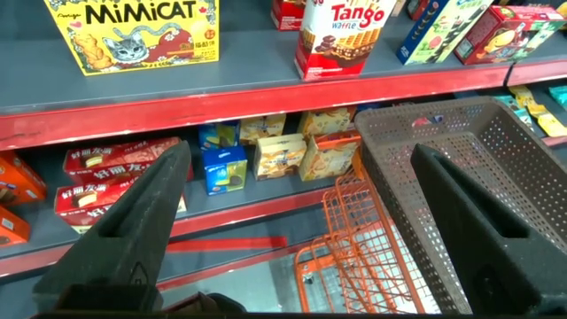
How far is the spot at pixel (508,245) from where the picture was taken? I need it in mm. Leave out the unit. 74
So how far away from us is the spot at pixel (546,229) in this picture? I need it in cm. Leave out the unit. 51.4
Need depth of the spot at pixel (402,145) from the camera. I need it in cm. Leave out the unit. 58.5
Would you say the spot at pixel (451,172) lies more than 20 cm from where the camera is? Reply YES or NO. NO.
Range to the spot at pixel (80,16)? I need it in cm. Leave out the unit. 30.6
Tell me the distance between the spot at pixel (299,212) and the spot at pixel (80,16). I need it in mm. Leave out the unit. 1030
